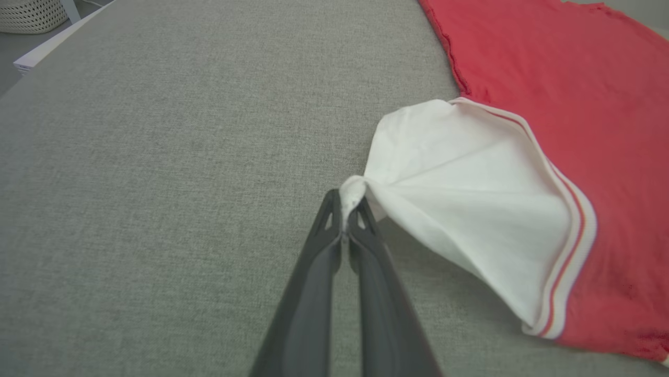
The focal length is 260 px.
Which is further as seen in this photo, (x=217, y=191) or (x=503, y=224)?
(x=217, y=191)

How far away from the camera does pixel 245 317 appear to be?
12.1 centimetres

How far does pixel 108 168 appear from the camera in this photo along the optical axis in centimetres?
15.0

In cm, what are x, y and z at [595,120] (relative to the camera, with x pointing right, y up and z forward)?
(20.0, 4.6, 18.5)

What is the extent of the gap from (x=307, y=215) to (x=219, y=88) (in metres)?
0.119

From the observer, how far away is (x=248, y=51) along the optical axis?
0.689 feet

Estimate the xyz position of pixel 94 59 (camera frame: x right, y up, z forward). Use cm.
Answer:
(-20.3, 10.3, 20.7)

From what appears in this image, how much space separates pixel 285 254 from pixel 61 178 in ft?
0.473

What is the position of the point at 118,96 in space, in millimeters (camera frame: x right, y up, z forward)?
(-156, 61, 180)

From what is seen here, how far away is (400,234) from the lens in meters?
0.142

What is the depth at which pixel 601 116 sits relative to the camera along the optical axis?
7.37 inches

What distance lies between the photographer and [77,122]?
0.167 metres

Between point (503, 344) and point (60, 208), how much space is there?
0.247 meters

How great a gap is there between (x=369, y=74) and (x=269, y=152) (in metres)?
0.102

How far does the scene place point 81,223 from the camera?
134 mm

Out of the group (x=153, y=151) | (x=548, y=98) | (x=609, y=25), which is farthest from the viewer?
(x=609, y=25)

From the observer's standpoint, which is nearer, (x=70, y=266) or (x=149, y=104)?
(x=70, y=266)

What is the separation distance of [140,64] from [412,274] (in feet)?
0.833

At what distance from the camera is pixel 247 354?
0.115 meters

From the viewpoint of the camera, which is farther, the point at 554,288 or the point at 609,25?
the point at 609,25

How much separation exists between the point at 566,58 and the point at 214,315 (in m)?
0.346

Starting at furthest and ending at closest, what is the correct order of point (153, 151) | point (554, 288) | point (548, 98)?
point (548, 98)
point (153, 151)
point (554, 288)

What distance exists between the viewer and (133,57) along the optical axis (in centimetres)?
20.6
